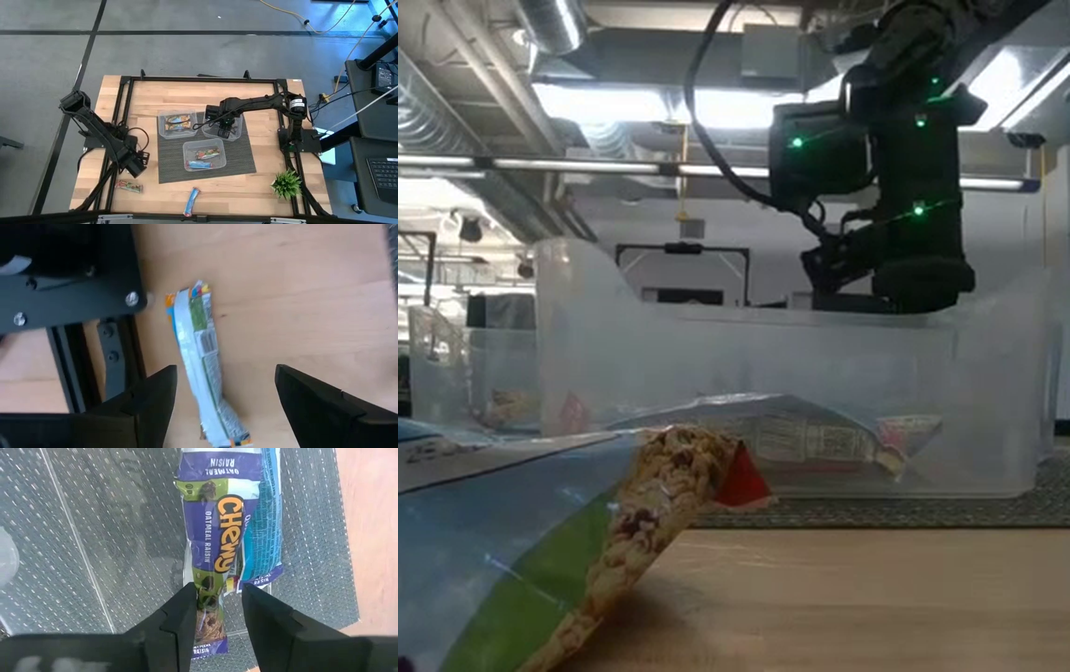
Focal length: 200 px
What's the distance to the purple granola bar @ (210, 528) from the camera position? Use cm. Leave out the unit. Answer: 8.7
Camera distance of the blue-wrapped bar @ (261, 522)? Use cm. Leave out the unit. Answer: 10.1
In this picture, how far from the camera is the point at (93, 470)? Use cm. Leave out the unit. Answer: 10.7
Along the viewing direction, how far away is the point at (62, 461)? Use cm. Leave out the unit. Answer: 10.4
Estimate the distance between the camera and the point at (16, 522). Use cm. Leave out the unit. Answer: 11.2
Work out how far the purple granola bar @ (210, 528) is from the blue-wrapped bar @ (261, 522). Use cm. Leave out the unit. Answer: 3.0
How far away does the point at (71, 468) sit from the point where this was shot? Use cm. Leave out the unit. Answer: 10.5
What's the z-distance of the point at (139, 484) from the camera? Use cm. Leave out the unit. Answer: 11.2
